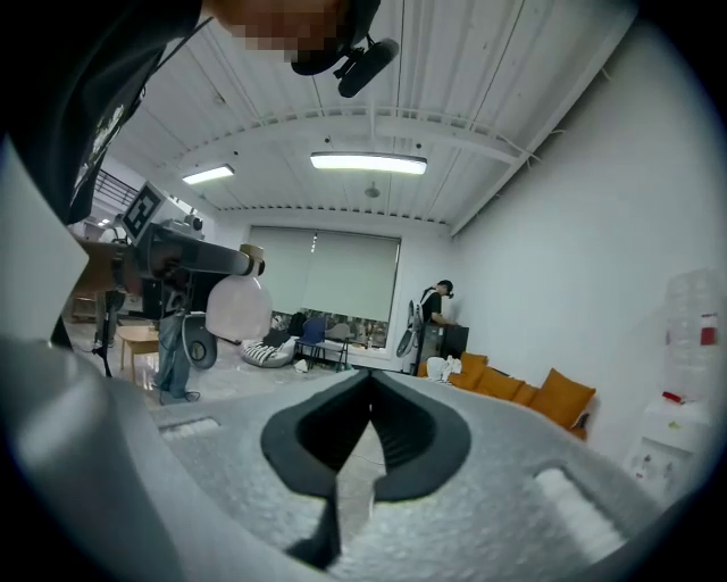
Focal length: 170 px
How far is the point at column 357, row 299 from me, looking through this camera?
I'd estimate 11.3 ft.

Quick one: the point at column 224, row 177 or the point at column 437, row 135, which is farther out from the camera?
The point at column 224, row 177, it's more distant.

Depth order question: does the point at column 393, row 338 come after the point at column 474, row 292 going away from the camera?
Yes.

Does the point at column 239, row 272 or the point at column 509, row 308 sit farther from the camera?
The point at column 509, row 308.

